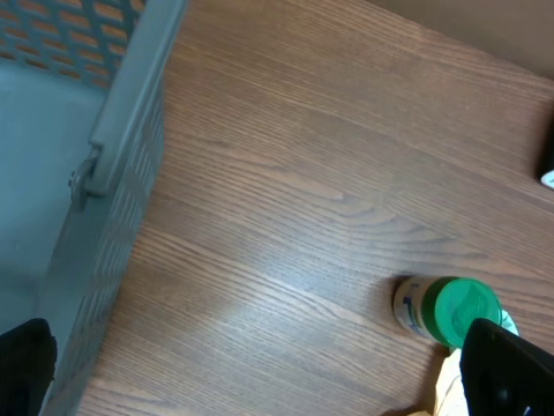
Up or down in my own frame, to aim at the basket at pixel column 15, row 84?
Options: down | up
up
distance left right from fingers to the basket?
Options: 25.5 cm to the left | 25.5 cm to the right
25.5 cm to the left
How far should you strafe to line up with the green-lidded jar?
Options: 15.7 cm to the right | 15.7 cm to the left
15.7 cm to the right
From the fingertips, how far forward (along the gripper axis) is the green-lidded jar?
Options: 5.9 cm | 3.6 cm | 9.7 cm | 16.0 cm
16.0 cm
